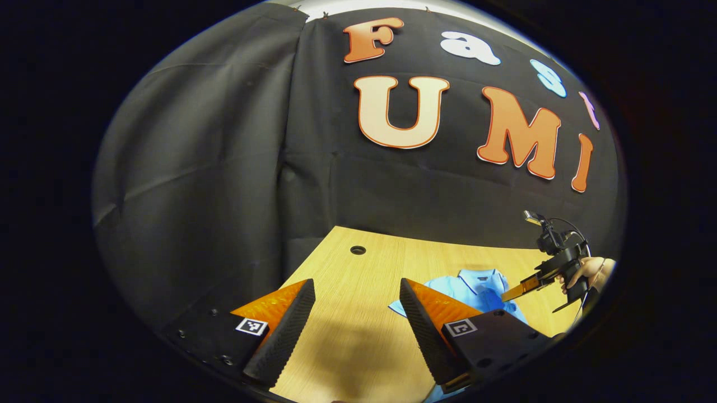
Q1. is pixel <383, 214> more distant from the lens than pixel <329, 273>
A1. yep

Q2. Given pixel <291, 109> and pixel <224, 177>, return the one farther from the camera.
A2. pixel <291, 109>

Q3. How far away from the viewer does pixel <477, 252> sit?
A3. approx. 59.4 cm

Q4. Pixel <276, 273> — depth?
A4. approx. 62.7 cm

